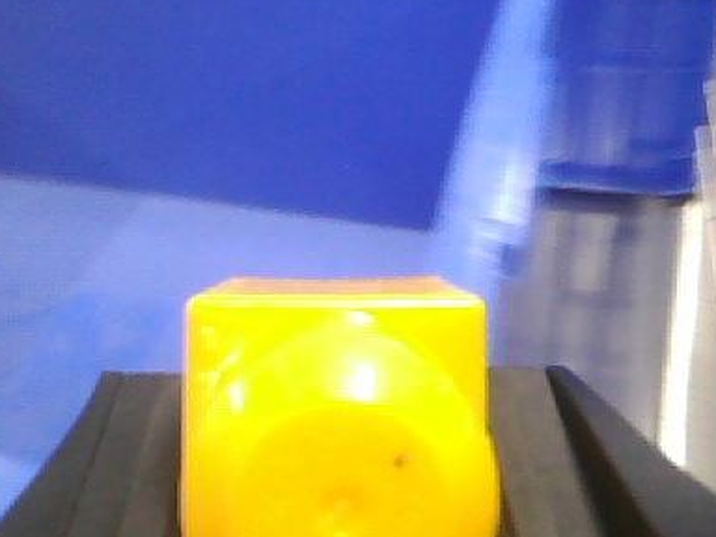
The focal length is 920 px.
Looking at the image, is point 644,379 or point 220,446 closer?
point 220,446

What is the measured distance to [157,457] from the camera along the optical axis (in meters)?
0.10

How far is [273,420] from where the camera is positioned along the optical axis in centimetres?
8.0

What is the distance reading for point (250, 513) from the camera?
0.08 m

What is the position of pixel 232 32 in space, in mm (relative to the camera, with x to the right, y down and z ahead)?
(-68, -128, 491)

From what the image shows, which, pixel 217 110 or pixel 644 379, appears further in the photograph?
pixel 217 110

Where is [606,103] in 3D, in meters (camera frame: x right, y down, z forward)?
(0.145, -0.097, 0.539)

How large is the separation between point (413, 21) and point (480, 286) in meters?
0.26

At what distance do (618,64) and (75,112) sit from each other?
32.1 cm

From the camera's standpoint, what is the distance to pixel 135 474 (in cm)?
9.3

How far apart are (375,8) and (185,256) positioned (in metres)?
0.18

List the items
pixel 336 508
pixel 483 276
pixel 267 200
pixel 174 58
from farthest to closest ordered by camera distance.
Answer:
1. pixel 267 200
2. pixel 174 58
3. pixel 483 276
4. pixel 336 508

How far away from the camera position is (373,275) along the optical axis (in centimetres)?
50.6

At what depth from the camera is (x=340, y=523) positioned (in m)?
0.08

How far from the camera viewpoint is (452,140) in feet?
1.62

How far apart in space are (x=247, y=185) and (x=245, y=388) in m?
0.47

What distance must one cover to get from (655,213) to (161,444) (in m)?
0.50

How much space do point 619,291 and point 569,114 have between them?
0.378 feet

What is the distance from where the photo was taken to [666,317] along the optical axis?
48.3cm

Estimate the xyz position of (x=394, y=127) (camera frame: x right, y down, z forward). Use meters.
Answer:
(0.020, -0.077, 0.500)

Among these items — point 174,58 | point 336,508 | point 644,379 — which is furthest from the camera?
point 174,58

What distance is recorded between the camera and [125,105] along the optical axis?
1.765 ft

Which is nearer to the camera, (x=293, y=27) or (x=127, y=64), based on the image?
(x=293, y=27)
